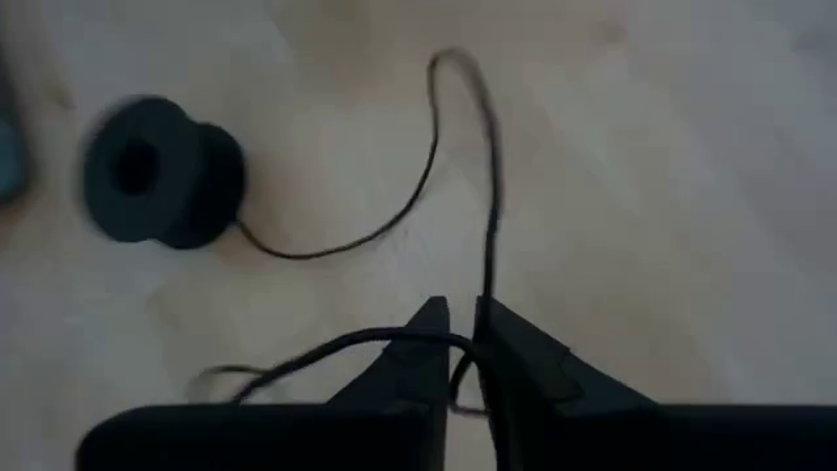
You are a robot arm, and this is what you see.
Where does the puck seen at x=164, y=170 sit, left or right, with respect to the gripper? The puck seen at x=164, y=170 lies to the gripper's left.
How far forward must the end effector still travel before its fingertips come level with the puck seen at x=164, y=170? The puck seen at x=164, y=170 lies ahead of the gripper tips, along the gripper axis, by 8.1cm.
